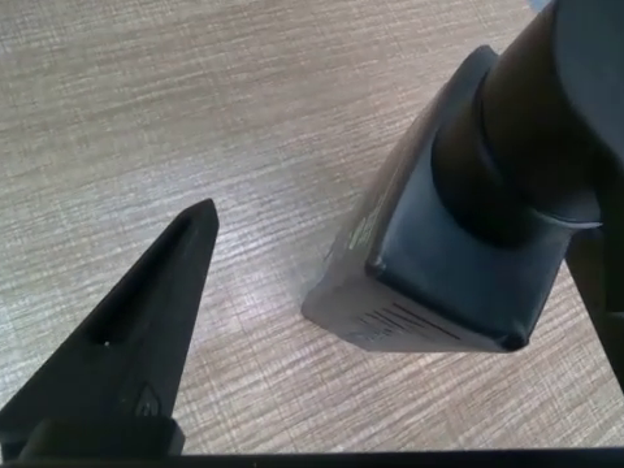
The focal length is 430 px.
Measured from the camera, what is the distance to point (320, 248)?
0.20 meters

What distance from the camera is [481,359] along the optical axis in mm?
191

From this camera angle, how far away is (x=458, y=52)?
0.784ft

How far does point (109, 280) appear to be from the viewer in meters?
0.18

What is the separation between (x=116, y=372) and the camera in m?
0.07

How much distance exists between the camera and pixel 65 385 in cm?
7.0

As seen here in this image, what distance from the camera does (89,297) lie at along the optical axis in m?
0.18

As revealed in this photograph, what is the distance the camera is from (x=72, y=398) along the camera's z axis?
0.222 ft
